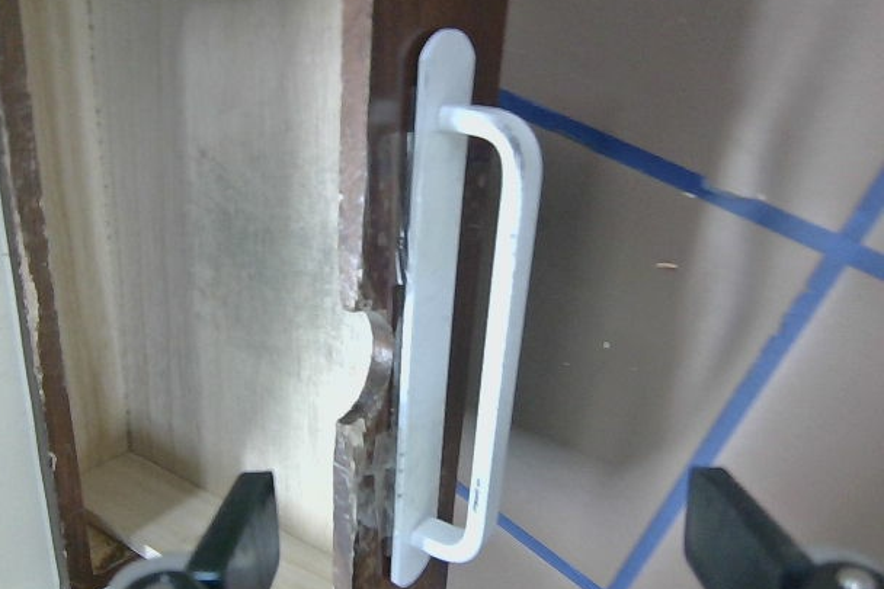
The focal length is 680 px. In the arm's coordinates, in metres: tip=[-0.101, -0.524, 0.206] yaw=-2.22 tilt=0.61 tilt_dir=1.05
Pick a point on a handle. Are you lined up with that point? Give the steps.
Handle: pixel (445, 119)
Going straight down, the gripper lands at: (711, 293)
Gap right in the image ≈ -0.045 m
Gap up in the image ≈ 0.080 m
Image right, in the arm's axes = (cos(yaw), sin(yaw)) = (cos(-2.22), sin(-2.22)) = (-0.605, -0.797)
Image up, in the arm's axes = (-sin(yaw), cos(yaw)) = (0.797, -0.605)
Move = gap right × image right + gap up × image up = -0.045 × (-0.605, -0.797) + 0.080 × (0.797, -0.605) = (0.091, -0.013) m
Target = tip + move = (-0.101, -0.524) + (0.091, -0.013) = (-0.010, -0.537) m
Distance to move = √(0.091² + (-0.013)²) = 0.092 m
Lined up (within 0.02 m)? 0.092 ≥ 0.02, so no
